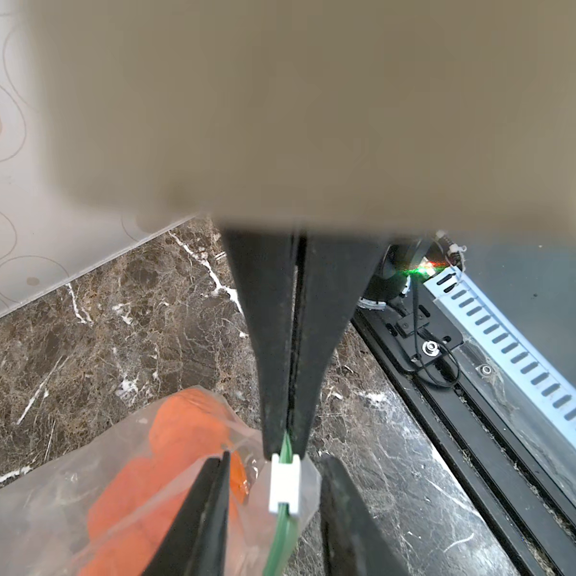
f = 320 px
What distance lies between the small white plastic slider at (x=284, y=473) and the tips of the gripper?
0.4 cm
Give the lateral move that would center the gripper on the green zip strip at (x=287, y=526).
0.4 cm to the right
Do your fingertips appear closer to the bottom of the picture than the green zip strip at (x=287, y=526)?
no
